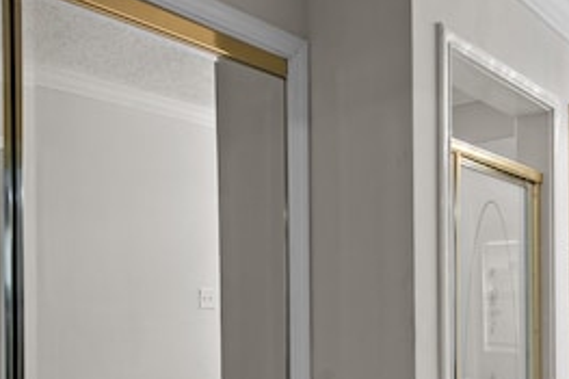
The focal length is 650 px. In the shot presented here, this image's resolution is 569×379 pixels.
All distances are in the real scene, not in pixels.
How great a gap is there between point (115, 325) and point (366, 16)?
1096mm

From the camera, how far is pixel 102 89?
5.33ft

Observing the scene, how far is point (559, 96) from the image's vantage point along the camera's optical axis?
2.59 meters

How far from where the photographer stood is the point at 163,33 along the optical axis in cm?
173

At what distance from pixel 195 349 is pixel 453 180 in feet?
3.11

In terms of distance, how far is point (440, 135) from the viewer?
1850 mm

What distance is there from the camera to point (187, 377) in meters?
1.74

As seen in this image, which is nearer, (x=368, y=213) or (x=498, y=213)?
(x=368, y=213)

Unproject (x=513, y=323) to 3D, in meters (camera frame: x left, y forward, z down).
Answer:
(-0.85, 2.34, 0.50)

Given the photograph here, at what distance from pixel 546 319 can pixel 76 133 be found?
185 cm

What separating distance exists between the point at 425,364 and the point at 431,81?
0.78 metres

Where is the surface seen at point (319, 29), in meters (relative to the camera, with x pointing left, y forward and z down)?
(-0.11, 2.04, -0.47)

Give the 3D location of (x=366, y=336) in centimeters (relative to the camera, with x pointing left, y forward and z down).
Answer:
(-23, 178, 42)

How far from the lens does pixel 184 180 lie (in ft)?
5.90

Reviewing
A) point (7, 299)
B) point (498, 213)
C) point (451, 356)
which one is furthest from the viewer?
point (498, 213)

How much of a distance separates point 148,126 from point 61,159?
0.27 m

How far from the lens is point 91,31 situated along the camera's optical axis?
62.9 inches

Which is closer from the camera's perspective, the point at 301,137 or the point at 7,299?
the point at 7,299

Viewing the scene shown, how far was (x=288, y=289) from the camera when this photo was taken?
1917mm

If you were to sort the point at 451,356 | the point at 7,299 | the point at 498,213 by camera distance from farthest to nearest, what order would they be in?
the point at 498,213, the point at 451,356, the point at 7,299

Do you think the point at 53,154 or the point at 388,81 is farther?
the point at 388,81

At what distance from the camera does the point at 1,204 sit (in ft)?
4.69

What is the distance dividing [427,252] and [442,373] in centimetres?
34
